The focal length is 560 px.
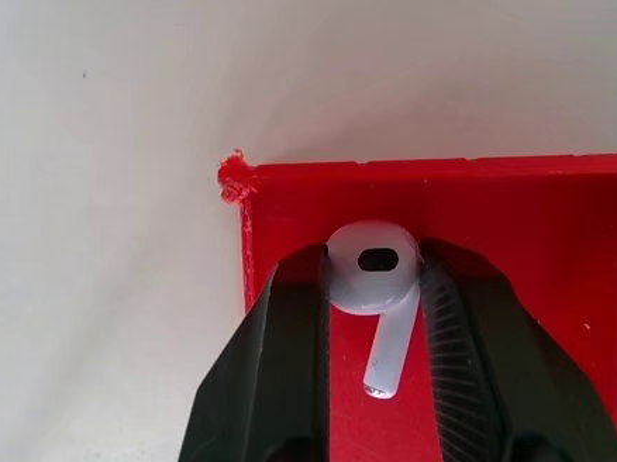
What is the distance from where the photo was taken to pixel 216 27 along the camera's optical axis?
0.368ft

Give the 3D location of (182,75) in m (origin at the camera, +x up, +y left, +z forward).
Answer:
(0.032, 0.025, 0.114)

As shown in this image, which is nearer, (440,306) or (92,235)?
(440,306)

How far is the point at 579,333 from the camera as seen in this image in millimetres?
104

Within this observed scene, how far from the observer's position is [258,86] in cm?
11.2

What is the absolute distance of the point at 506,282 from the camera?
0.248ft

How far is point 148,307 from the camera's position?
0.400ft

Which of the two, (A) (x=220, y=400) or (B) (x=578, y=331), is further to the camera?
(B) (x=578, y=331)

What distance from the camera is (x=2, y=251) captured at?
0.408 feet

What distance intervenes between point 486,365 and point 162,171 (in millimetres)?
79

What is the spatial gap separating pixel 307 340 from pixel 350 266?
2.9cm

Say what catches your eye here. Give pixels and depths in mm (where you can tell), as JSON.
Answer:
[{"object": "red tray", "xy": [578, 297]}, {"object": "earbuds", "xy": [376, 269], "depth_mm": 95}]

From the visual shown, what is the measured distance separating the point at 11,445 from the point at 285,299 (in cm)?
9.3

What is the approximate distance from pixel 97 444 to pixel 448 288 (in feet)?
0.30

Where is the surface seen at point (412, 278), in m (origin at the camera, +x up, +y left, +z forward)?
(-0.008, -0.018, 0.097)

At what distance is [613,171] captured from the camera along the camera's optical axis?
86 mm

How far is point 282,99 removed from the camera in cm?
11.2
